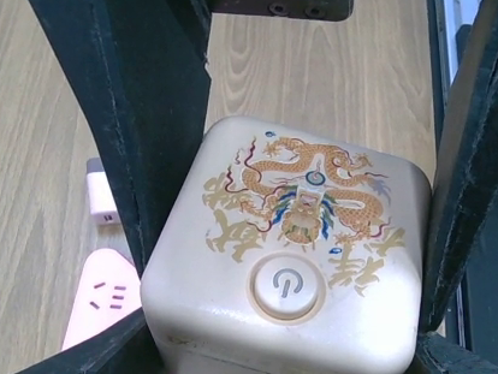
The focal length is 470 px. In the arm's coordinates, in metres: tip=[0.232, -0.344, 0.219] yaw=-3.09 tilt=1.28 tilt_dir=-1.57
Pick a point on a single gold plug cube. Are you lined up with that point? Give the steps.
Single gold plug cube: pixel (290, 273)
Spot straight below the gripper: (274, 306)
Offset right in the image ≈ -0.002 m
Offset up in the image ≈ -0.009 m, ignoring height (the point only appears above the landing spot because of the viewpoint)
Image right, in the arm's axes = (cos(yaw), sin(yaw)) = (cos(-3.09), sin(-3.09)) = (-0.999, -0.052)
Image up, in the arm's axes = (-sin(yaw), cos(yaw)) = (0.052, -0.999)
Move = offset right * image right + offset up * image up = -0.002 * (-0.999, -0.052) + (-0.009) * (0.052, -0.999) = (0.002, 0.009) m
New position = tip + move = (0.232, -0.344) + (0.002, 0.009) = (0.234, -0.335) m
Distance to move = sqrt(0.002^2 + 0.009^2) = 0.009 m
Lined up (within 0.02 m)? 0.009 < 0.02, so yes
